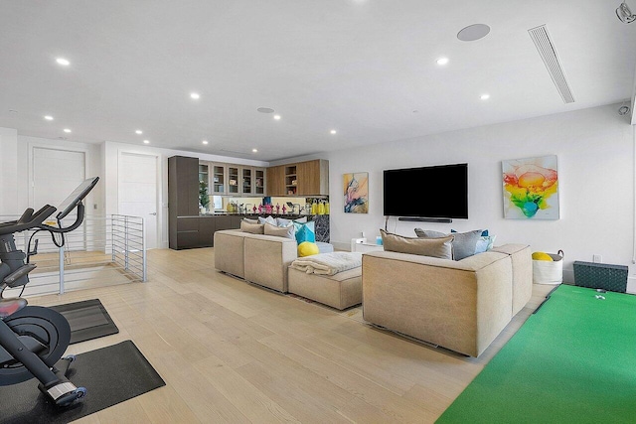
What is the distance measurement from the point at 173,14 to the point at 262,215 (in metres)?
6.82

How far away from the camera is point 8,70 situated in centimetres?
306

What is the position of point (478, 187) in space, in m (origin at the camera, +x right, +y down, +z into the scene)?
(2.81, -0.43, 5.29)

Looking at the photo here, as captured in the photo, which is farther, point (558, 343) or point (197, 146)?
point (197, 146)

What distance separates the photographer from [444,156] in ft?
18.6

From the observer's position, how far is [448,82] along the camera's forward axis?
11.2 ft

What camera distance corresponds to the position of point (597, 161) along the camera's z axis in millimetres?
4176

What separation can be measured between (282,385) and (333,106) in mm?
3524

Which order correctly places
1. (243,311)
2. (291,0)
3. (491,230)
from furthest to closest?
(491,230), (243,311), (291,0)

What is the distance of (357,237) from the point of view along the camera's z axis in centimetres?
714

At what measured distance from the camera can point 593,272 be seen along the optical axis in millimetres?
3982

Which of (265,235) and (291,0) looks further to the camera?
(265,235)

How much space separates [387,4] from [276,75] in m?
1.47

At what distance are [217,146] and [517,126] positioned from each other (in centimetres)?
606

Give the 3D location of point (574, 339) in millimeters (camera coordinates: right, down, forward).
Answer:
(2107, 1043, 2479)

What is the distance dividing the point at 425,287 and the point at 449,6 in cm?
201

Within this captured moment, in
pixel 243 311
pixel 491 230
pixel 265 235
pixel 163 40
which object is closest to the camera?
pixel 163 40

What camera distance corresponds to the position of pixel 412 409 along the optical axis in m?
1.62

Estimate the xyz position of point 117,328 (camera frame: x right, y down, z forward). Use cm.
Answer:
(-178, 103, 269)

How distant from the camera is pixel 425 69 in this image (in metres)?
3.06

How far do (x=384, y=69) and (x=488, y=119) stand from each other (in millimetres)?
2715

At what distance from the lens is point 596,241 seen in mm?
4227

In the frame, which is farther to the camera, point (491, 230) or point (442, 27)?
point (491, 230)
